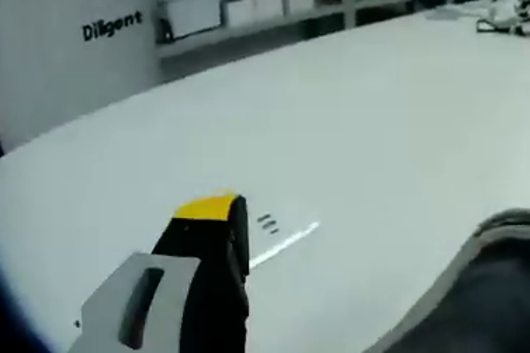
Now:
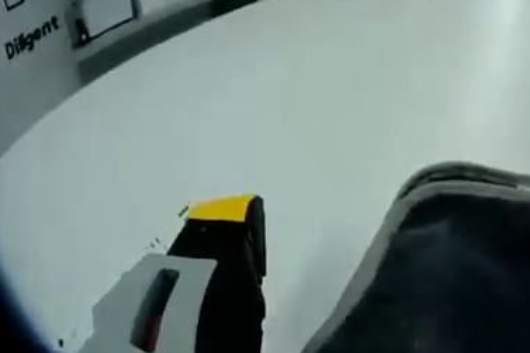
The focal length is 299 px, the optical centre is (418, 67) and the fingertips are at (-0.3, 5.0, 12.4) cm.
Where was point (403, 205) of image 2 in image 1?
[474, 246]
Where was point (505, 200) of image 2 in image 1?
out of view
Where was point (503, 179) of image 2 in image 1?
out of view
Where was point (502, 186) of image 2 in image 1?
out of view
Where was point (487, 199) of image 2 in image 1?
out of view
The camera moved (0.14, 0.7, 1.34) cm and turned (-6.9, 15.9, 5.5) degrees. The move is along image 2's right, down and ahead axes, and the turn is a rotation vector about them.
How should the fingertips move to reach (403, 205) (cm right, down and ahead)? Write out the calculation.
Match in image 1: (474, 246)
Lens distortion: too large to triangulate
Estimated depth: about 15.8 cm
Right of the camera: about -0.9 cm
Down from the camera: about 7.8 cm
Offset = (right, down, depth) - fingertips = (-0.9, 7.8, 15.8) - (-0.3, 5.0, 12.4) = (-0.6, 2.8, 3.4) cm
Is that point where the fingertips would close? no
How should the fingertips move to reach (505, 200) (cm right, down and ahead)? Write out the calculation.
Match in image 1: out of view, so can't triangulate
Estimated depth: about 16.0 cm
Right of the camera: about 5.1 cm
Down from the camera: about 7.9 cm
Offset = (right, down, depth) - fingertips = (5.1, 7.9, 16.0) - (-0.3, 5.0, 12.4) = (5.4, 2.9, 3.6) cm
Is that point where the fingertips would close? no
